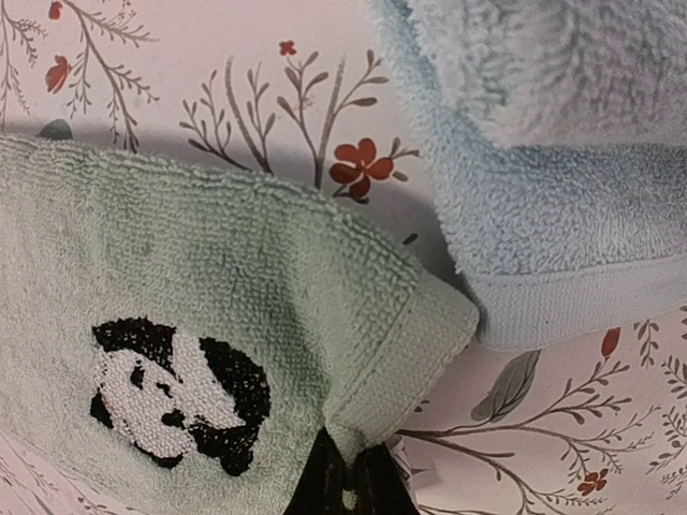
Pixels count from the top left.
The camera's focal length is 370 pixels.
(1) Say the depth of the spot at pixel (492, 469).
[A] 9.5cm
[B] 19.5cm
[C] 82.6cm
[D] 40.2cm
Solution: A
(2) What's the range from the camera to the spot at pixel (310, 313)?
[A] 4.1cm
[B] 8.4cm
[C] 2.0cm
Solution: B
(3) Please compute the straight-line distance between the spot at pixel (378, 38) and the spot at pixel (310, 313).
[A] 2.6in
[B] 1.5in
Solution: A
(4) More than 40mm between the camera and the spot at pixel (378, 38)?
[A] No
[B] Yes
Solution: B
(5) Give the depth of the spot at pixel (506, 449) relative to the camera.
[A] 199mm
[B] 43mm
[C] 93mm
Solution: C
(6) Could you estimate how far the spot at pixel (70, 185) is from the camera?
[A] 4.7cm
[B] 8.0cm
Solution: B
